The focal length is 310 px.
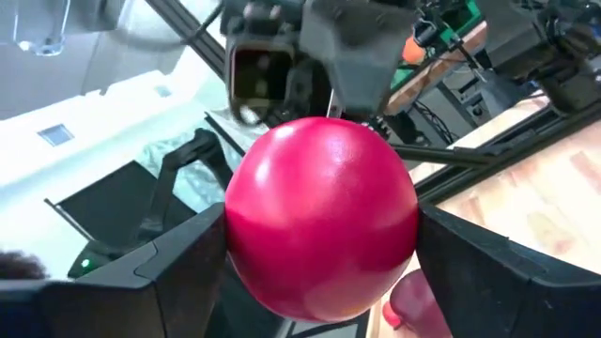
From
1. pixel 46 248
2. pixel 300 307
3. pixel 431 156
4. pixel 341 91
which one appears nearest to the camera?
pixel 300 307

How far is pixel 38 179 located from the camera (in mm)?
2383

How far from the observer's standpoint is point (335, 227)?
0.280ft

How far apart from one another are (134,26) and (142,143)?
1106mm

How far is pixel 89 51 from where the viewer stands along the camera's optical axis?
2737 mm

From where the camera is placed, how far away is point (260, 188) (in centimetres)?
9.1

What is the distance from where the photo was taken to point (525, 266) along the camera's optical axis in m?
0.06

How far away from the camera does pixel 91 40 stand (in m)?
2.67

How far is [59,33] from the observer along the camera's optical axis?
2031 millimetres

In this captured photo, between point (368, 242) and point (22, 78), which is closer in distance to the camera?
point (368, 242)

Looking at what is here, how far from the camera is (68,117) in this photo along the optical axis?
2.77 metres

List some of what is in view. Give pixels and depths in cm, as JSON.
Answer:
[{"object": "apple", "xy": [319, 215], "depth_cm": 8.6}]

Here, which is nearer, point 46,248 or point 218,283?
point 218,283

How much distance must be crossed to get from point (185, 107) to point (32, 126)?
1.38 meters

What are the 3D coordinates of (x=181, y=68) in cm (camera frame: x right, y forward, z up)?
(-137.0, 354.9, 115.6)

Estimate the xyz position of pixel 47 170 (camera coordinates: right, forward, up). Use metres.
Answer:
(-2.044, 2.450, -0.028)

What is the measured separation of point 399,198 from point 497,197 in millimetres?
420

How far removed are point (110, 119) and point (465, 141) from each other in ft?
10.60
